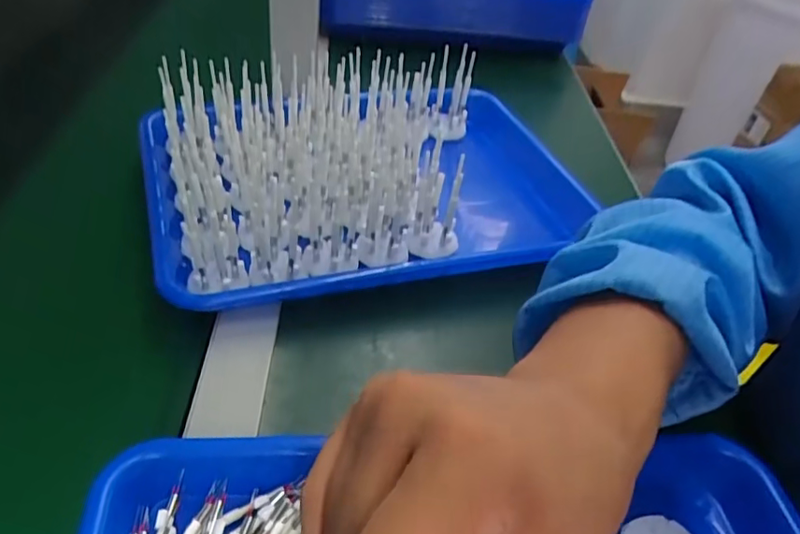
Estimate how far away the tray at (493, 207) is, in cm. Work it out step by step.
Opposite edges: (150, 234), (597, 204)
Real size ≈ 35.1 cm
Size in the image = sqrt((597 - 150)^2 + (234 - 204)^2) = 448 px
Focal length ≈ 570 px
Depth = focal length * real size / size in the image = 570 * 35.1 / 448 = 44.7 cm
